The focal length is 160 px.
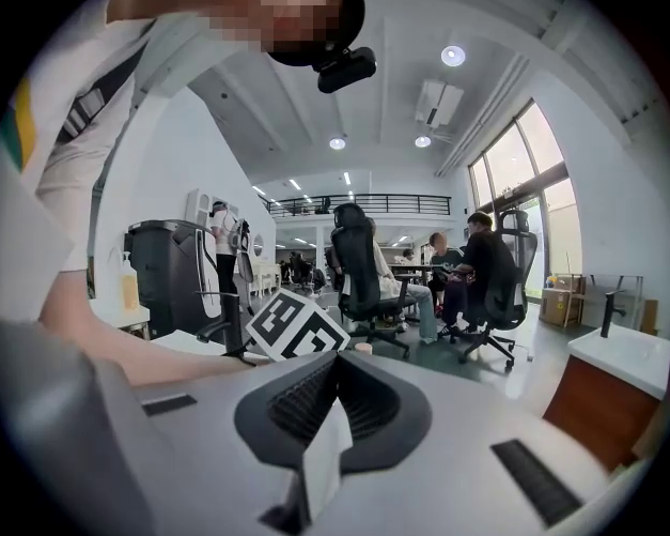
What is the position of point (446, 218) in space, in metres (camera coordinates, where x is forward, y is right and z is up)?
(5.181, 4.151, 1.859)

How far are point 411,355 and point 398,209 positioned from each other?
5.715m

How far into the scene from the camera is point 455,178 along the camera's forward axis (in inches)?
187.00

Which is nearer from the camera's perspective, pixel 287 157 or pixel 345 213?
pixel 345 213

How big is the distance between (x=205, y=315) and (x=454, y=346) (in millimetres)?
2215

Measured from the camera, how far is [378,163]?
18.241 ft

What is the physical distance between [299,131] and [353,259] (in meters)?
6.498

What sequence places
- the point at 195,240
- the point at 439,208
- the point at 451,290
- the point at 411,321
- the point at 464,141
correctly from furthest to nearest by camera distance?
1. the point at 439,208
2. the point at 464,141
3. the point at 411,321
4. the point at 451,290
5. the point at 195,240

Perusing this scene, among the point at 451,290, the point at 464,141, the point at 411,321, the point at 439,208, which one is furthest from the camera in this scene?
the point at 439,208

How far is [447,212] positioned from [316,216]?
509.6 cm

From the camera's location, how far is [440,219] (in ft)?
17.200

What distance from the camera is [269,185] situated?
6.445m

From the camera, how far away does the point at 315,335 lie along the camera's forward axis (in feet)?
0.495

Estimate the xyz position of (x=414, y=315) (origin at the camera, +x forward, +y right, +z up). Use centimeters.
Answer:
(216.9, 116.0, -69.1)

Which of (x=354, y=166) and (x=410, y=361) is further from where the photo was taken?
(x=354, y=166)

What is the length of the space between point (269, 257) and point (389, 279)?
389.8 centimetres

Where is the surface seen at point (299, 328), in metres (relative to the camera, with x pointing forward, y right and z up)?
(0.144, -0.033, -0.057)

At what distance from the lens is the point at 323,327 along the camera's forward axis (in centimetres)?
15.6

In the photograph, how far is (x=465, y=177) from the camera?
420.4 cm

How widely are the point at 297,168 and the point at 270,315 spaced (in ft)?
23.657

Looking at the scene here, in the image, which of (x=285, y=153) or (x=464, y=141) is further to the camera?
(x=285, y=153)

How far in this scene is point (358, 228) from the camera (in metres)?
1.078

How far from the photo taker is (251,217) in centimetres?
349.1
